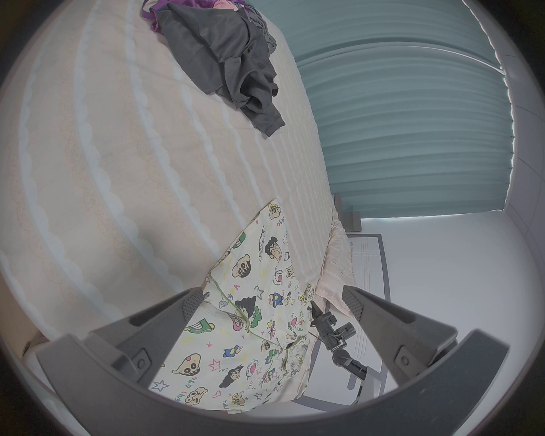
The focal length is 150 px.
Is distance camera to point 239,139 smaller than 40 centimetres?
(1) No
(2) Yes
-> 2
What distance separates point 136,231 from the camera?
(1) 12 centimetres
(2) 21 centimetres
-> 1
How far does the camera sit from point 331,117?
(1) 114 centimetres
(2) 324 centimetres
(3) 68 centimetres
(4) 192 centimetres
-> 1
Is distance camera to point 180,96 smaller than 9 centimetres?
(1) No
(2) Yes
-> 1
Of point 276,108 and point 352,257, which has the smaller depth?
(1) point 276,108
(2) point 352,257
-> 1
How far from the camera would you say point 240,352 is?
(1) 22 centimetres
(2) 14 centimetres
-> 1
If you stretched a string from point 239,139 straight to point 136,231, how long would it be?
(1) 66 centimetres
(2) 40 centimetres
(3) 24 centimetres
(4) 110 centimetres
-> 3
